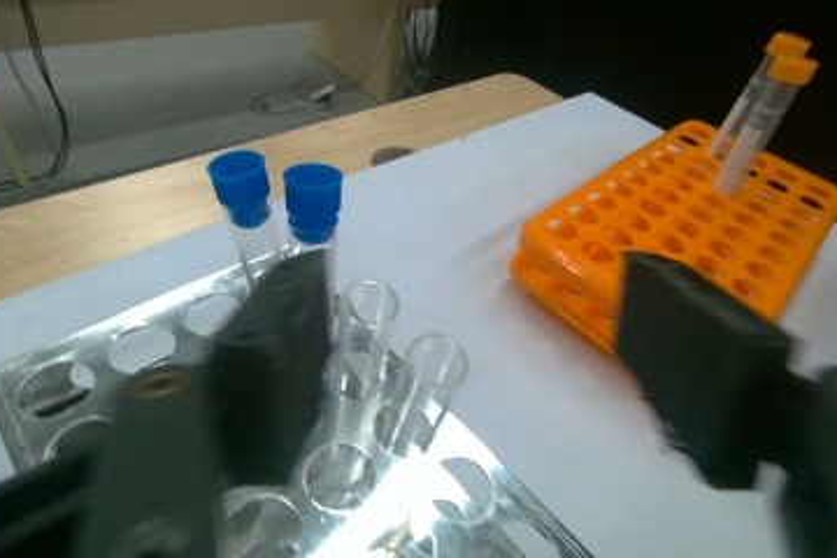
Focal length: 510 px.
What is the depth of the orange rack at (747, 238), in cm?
26.9
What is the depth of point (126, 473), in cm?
5.5
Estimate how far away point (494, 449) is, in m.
0.23
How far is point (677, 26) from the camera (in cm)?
100.7
